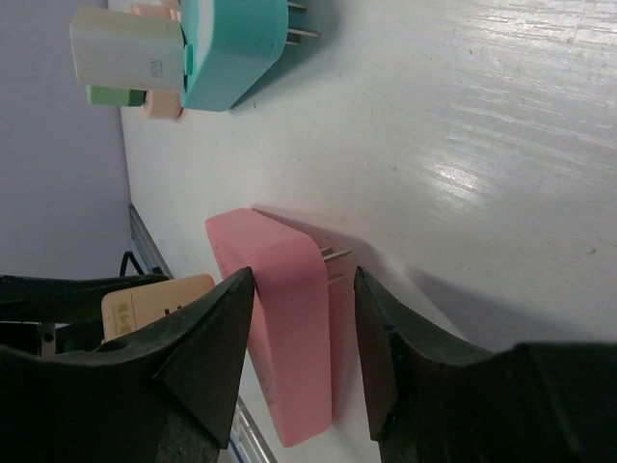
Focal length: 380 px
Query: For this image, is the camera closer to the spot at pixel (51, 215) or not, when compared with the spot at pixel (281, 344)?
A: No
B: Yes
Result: A
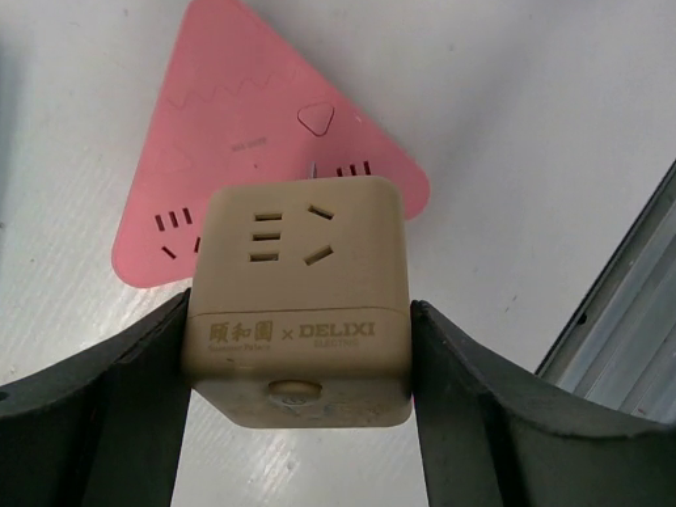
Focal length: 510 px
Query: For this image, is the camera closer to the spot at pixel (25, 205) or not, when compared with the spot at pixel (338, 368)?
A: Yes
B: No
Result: B
